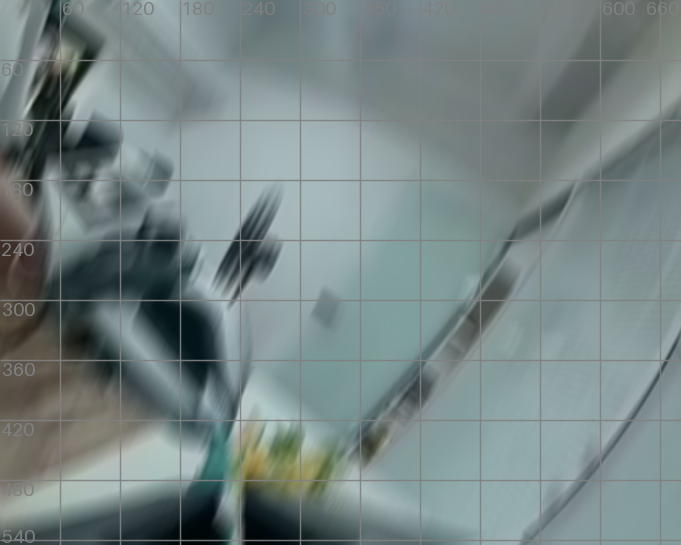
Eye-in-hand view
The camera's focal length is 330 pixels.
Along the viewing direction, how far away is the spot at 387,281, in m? Estimated at 2.62 metres.
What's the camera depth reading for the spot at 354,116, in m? The camera is 2.92 metres from the spot at 354,116.
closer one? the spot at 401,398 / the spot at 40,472 Should be the spot at 40,472.
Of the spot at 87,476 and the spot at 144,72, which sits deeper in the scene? The spot at 144,72 lies farther out.
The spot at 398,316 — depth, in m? It's 2.57 metres away.
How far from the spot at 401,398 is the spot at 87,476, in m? Straight line: 2.50 metres.
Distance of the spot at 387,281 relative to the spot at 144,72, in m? 2.83 metres
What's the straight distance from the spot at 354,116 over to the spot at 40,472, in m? About 3.27 metres.
